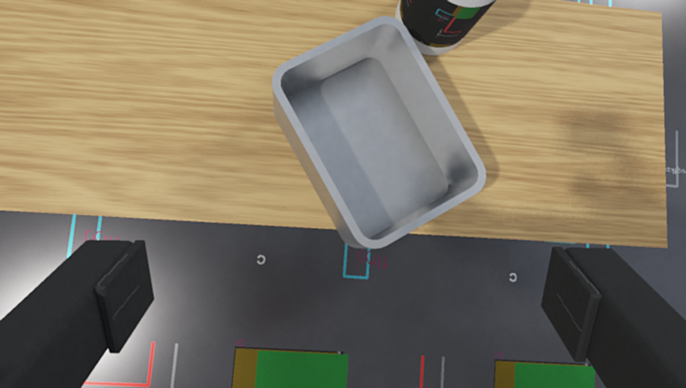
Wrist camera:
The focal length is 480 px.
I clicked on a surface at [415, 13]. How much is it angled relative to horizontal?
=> 90 deg
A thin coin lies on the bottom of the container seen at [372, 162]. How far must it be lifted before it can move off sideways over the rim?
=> 57 mm
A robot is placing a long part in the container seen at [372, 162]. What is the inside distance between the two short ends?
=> 122 mm
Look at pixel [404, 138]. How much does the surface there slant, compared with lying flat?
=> 0 deg
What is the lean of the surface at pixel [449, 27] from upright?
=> 0 deg
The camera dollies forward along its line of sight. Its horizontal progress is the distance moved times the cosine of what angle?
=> 80 deg
